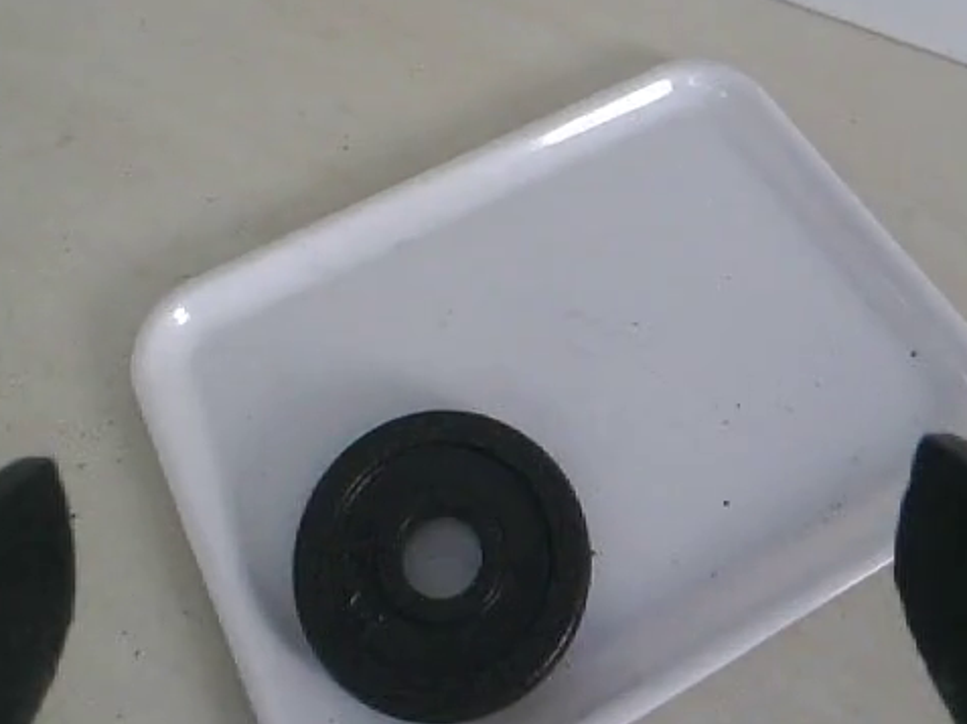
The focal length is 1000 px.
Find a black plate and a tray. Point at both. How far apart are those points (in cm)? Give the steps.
Black plate: at (442, 564), depth ~ 32.6 cm
Tray: at (651, 293), depth ~ 38.3 cm
Offset in the image plane ~ 11.6 cm
Depth offset = 38.3 - 32.6 = 5.7 cm
Total distance = sqrt(offset in the image plane**2 + depth offset**2) = sqrt(11.6**2 + 5.7**2) = 12.9 cm
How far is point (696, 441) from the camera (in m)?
0.35
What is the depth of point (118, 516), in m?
0.34
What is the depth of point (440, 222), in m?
0.40
